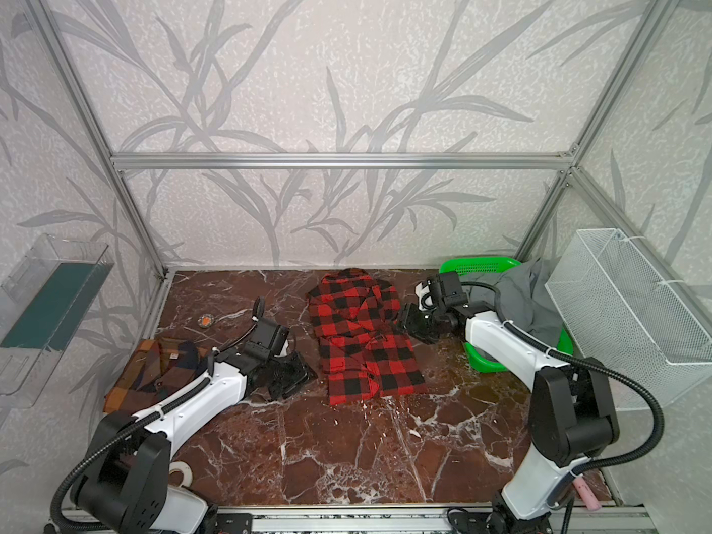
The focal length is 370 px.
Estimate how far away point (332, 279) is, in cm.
118.6
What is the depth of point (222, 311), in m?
1.140
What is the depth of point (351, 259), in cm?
127.1
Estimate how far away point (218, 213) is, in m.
1.124
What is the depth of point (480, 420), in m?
0.917
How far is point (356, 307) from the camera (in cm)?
114.4
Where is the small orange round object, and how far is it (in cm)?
(204, 320), 110.9 cm
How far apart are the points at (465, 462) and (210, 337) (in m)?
0.742
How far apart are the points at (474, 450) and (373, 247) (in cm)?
67.0
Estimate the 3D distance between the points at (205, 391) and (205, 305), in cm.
65.4
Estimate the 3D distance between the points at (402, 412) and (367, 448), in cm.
12.9
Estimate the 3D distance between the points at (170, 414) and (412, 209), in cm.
90.0
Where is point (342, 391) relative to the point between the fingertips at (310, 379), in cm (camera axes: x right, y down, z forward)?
7.7, 4.0, 5.4
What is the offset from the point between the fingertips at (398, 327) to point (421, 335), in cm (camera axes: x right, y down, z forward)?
3.4, 1.3, -9.6
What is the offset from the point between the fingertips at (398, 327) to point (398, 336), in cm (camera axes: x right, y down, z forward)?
2.0, 3.3, 9.6
